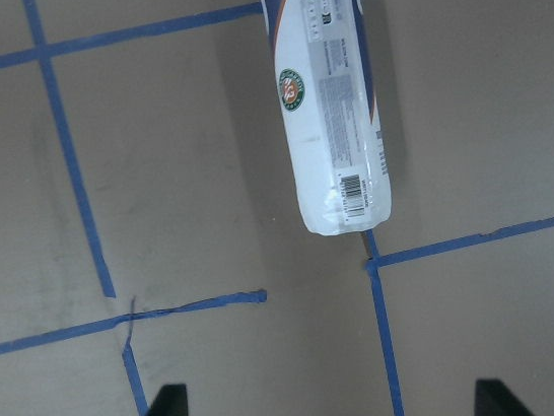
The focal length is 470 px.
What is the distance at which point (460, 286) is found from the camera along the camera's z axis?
44.0cm

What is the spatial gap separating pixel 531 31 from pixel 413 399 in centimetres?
35.8

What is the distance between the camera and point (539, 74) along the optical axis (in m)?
0.418

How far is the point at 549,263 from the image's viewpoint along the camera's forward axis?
0.442 meters

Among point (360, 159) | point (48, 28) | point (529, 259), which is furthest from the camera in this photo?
point (529, 259)

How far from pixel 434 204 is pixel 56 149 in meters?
0.336

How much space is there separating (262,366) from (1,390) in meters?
0.238

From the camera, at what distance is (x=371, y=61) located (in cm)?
41.0

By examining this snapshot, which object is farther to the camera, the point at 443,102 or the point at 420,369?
the point at 420,369

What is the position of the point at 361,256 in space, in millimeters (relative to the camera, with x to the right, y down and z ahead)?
(78, 45, 433)

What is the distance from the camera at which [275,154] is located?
0.418 metres

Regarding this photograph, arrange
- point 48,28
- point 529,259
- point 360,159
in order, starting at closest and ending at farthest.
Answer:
point 360,159 → point 48,28 → point 529,259

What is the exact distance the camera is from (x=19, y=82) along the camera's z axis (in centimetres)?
39.9

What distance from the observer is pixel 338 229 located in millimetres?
361

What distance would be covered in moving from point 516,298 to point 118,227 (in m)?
0.379

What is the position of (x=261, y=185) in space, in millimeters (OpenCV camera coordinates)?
(-14, -20, 420)

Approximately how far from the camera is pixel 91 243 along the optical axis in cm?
41.9

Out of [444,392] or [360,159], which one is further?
[444,392]

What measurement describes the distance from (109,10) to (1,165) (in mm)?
159

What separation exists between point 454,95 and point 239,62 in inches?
7.50

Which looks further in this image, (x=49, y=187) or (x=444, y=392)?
(x=444, y=392)

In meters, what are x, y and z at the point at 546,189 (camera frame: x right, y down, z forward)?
(0.252, -0.018, 0.432)

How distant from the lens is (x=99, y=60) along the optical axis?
0.400m
